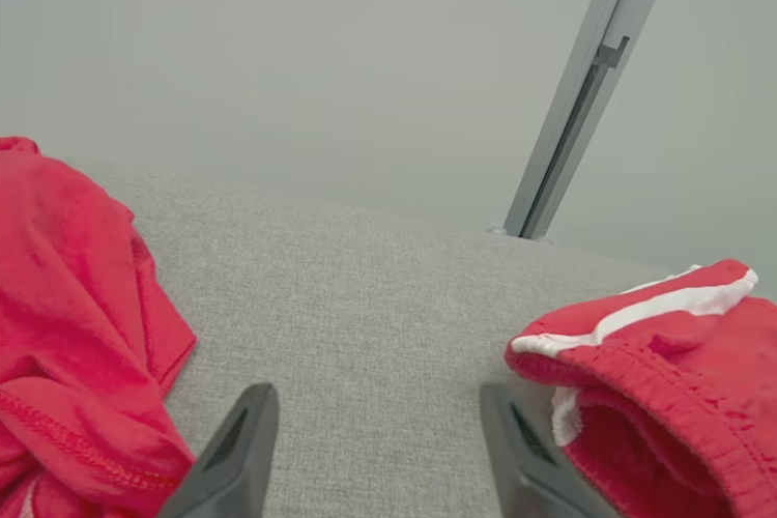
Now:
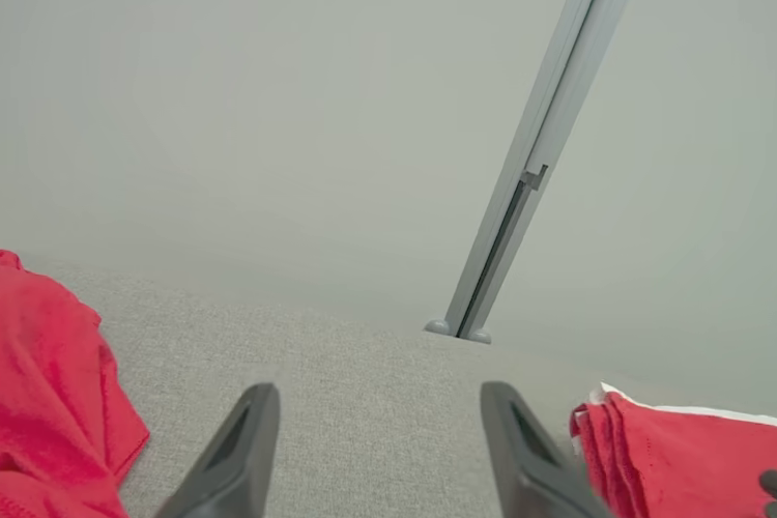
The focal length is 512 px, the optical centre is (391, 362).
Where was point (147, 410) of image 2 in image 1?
[192, 314]
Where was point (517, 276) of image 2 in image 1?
[586, 174]
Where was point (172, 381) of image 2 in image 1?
[218, 283]
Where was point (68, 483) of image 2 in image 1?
[104, 391]
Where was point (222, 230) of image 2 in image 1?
[260, 132]
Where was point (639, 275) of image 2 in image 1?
[727, 169]
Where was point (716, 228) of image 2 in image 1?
out of view
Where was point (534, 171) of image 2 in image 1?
[612, 45]
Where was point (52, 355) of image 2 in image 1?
[78, 247]
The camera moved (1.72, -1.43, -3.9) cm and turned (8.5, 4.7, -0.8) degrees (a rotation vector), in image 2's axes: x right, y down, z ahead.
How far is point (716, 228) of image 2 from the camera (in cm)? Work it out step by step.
Match in image 1: out of view, so can't triangulate
Depth ~ 75.5 cm
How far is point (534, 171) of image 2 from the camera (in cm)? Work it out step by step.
Match in image 1: (612, 45)
Lens distortion: too large to triangulate
Depth ~ 70.1 cm
